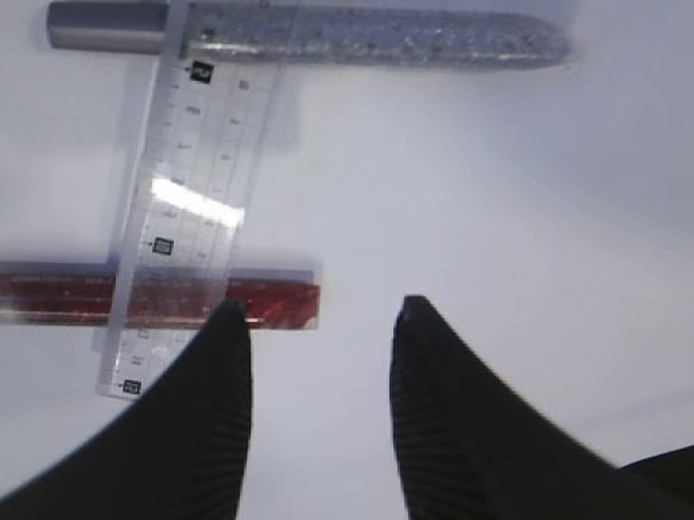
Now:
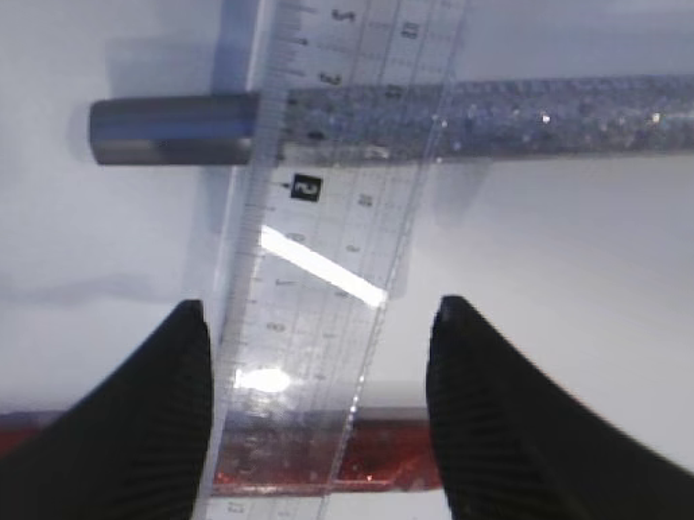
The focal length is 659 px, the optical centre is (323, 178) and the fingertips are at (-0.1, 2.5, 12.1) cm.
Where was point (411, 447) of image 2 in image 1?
[280, 294]
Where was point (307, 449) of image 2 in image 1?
[201, 292]
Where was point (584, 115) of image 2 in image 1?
[397, 32]
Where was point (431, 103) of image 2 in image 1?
[291, 14]
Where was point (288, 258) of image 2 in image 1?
[187, 126]
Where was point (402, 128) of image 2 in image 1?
[270, 32]
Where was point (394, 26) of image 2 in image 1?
out of view
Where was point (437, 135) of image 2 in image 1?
[295, 39]
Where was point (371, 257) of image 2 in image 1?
[247, 129]
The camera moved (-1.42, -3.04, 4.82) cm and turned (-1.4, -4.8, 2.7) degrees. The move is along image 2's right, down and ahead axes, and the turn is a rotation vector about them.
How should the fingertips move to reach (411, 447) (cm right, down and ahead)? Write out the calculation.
Match in image 1: (280, 294)
Lens distortion: small
Corrected for the turn = (280, 294) rotated by (1.4, 4.8, -2.7) degrees = (340, 278)
Shift in y = 278 - 447 = -169 px
Pixels from centre = 278 - 178 = 100 px
Depth = (focal length * move down - pixels from centre * move ahead) / shift = (659 * (-3.04) - 100 * 4.82) / (-169) = (-2003.36 - 482) / (-169) = -2485.36 / (-169) = 14.7 cm
Right of the camera = (x - centre x) * depth / focal length = (411 - 323) * 14.7 / 659 = 2.0 cm
Down from the camera = (y - centre y) * depth / focal length = (447 - 178) * 14.7 / 659 = 6.0 cm
From the fingertips = (right, down, depth) - fingertips = (2.0, 6.0, 14.7) - (-0.1, 2.5, 12.1) = (2.1, 3.5, 2.6) cm
Between the fingers? no
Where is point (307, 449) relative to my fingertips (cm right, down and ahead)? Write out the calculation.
Match in image 1: (201, 292)
Lens distortion: small
Corrected for the turn = (201, 292) rotated by (1.4, 4.8, -2.7) degrees = (263, 279)
Shift in y = 279 - 449 = -170 px
Pixels from centre = 279 - 178 = 101 px
Depth = (focal length * move down - pixels from centre * move ahead) / shift = (659 * (-3.04) - 101 * 4.82) / (-170) = (-2003.36 - 486.82) / (-170) = -2490.18 / (-170) = 14.6 cm
Right of the camera = (x - centre x) * depth / focal length = (307 - 323) * 14.6 / 659 = -0.4 cm
Down from the camera = (y - centre y) * depth / focal length = (449 - 178) * 14.6 / 659 = 6.0 cm
From the fingertips = (right, down, depth) - fingertips = (-0.4, 6.0, 14.6) - (-0.1, 2.5, 12.1) = (-0.3, 3.5, 2.5) cm
Between the fingers? no
